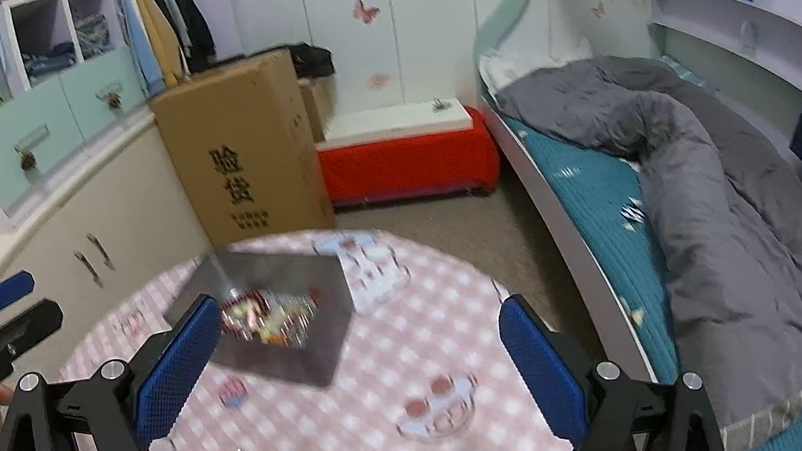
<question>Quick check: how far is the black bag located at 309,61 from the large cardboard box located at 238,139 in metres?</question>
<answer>0.508</answer>
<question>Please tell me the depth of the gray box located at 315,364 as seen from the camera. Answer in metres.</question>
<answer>0.234</answer>
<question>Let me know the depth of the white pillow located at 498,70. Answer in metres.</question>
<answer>1.424</answer>
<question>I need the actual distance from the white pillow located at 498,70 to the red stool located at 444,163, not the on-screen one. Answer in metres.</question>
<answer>0.511</answer>
